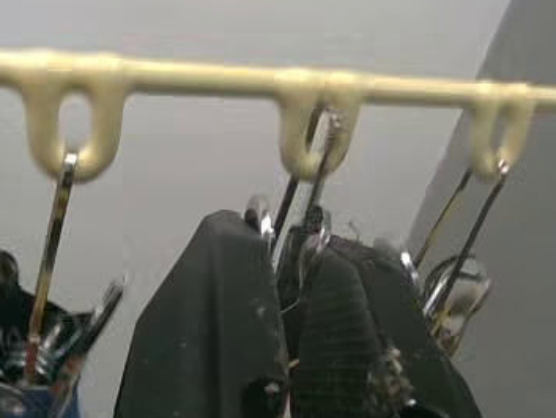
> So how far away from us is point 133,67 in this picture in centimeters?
10.6 centimeters
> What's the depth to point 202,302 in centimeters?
7.2 centimeters
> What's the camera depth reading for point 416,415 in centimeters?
6.5 centimeters
